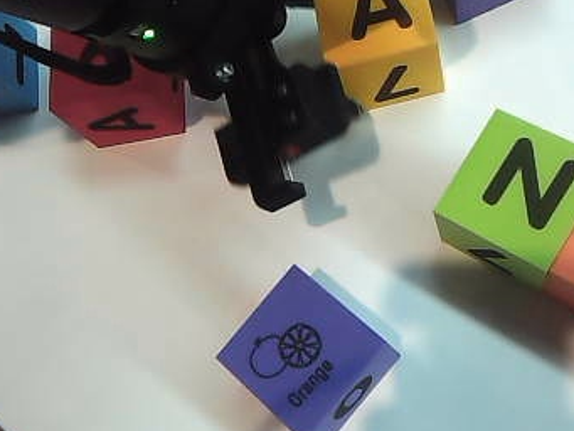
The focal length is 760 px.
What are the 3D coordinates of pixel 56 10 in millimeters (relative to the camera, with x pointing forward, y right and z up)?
(233, -70, 62)

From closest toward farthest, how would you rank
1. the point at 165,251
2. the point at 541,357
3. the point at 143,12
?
the point at 143,12
the point at 541,357
the point at 165,251

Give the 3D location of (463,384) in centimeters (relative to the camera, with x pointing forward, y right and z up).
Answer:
(34.8, 8.0, -7.6)

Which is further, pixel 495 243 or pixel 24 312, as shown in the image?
pixel 24 312

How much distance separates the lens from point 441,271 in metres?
0.363

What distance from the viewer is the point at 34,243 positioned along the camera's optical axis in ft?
1.391

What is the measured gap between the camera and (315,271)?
0.379 meters

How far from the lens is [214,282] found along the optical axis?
39.1 cm

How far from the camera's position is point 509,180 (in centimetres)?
31.3

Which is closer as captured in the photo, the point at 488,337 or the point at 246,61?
the point at 246,61

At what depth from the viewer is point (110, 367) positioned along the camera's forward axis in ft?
1.292

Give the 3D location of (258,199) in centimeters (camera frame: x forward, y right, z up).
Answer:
(29.6, -1.1, 0.6)

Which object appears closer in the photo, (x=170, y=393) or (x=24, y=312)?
(x=170, y=393)

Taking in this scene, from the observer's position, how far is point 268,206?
0.296 meters

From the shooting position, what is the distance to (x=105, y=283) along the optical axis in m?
0.407

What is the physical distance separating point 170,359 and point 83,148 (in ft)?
0.434

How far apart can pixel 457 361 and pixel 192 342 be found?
130 millimetres

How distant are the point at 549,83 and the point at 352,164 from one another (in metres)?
0.103

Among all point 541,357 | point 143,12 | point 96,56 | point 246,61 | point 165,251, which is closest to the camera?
point 143,12

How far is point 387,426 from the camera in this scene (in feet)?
1.151

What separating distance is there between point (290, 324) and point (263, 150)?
0.251 feet

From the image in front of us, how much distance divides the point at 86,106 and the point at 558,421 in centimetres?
26.4

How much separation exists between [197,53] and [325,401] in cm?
14.7
